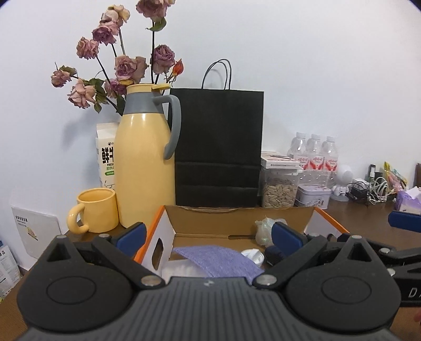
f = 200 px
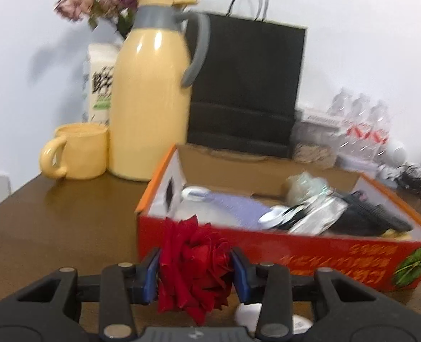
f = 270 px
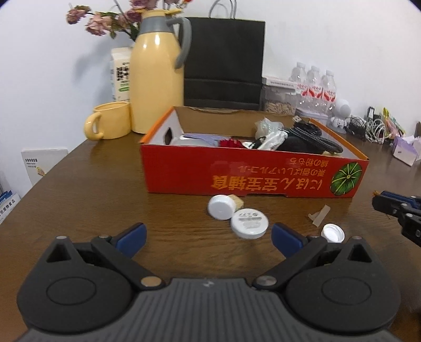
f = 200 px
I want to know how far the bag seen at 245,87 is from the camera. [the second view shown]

approx. 54.1 cm

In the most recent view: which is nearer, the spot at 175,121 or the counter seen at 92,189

the counter seen at 92,189

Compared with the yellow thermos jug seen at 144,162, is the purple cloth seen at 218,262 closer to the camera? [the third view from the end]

yes

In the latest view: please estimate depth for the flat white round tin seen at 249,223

approx. 20.6 cm

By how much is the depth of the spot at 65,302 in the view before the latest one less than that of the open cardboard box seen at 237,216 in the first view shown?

32.0 cm

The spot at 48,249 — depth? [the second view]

approx. 23.5 cm

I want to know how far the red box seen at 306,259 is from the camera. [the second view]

approx. 20.8 cm

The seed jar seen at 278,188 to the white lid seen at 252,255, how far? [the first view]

approx. 27.2 cm

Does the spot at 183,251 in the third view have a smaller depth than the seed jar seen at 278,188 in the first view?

yes

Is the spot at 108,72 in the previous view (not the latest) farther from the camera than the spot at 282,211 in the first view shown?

yes

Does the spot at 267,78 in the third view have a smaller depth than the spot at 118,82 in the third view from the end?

no

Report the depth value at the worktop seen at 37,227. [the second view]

approx. 26.6 cm

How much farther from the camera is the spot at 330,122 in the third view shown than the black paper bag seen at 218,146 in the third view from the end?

14.1 cm

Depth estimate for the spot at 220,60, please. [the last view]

approx. 50.1 cm

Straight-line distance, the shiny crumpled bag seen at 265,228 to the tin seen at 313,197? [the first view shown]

approx. 27.9 cm

